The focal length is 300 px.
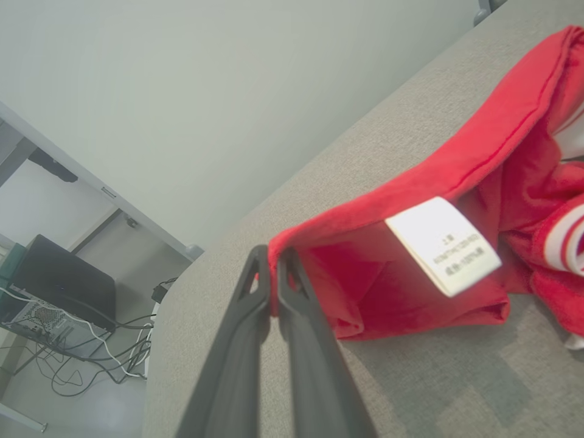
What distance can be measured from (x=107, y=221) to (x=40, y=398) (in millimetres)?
1225

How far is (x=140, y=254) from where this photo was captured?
1.634m

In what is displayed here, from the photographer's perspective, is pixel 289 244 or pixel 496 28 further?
pixel 496 28

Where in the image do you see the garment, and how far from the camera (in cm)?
[424, 182], 11.4 cm

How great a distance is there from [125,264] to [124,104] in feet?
4.365

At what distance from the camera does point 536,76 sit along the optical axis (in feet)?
0.518

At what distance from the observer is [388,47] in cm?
69.5

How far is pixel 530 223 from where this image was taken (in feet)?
0.585

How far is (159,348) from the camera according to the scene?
40.5 cm

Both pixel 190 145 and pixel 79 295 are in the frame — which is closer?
pixel 190 145

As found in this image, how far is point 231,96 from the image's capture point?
644 mm

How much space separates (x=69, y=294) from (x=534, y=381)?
1400mm

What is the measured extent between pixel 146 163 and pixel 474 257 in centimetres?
69.5

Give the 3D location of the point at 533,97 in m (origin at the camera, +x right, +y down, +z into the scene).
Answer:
(0.118, -0.060, 0.147)

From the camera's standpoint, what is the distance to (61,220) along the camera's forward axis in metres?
2.035

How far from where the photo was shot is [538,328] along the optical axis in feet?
0.608

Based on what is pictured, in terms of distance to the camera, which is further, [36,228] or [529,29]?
[36,228]

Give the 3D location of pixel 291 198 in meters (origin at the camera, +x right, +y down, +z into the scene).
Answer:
(-0.002, -0.030, 0.438)
